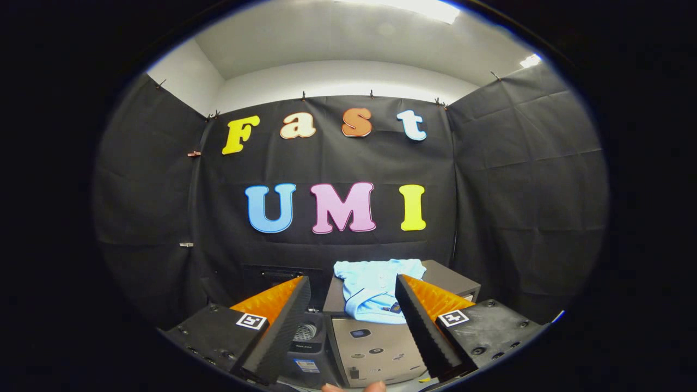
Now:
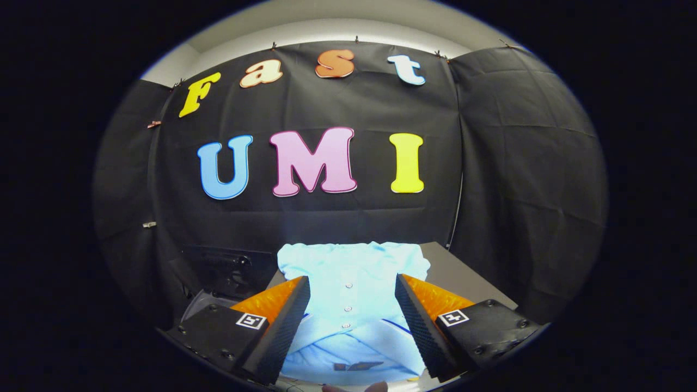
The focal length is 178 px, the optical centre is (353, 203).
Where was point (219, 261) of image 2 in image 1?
[277, 276]
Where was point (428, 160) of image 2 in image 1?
[428, 204]
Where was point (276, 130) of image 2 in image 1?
[315, 182]
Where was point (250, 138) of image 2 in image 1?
[294, 186]
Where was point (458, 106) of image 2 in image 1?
[453, 154]
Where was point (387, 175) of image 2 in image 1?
[397, 217]
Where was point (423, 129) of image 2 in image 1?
[425, 179]
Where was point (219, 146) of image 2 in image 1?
[266, 189]
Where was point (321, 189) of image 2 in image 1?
[349, 229]
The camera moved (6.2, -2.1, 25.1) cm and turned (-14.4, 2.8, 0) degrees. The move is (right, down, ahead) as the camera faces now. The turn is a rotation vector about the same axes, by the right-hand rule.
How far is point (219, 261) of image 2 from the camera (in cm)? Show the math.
Same point in image 1: (277, 276)
Lens distortion: too large to triangulate
Depth by eye ~ 37.3 cm
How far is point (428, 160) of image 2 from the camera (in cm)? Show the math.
Same point in image 1: (428, 204)
Lens distortion: too large to triangulate
Depth by eye ~ 73.2 cm
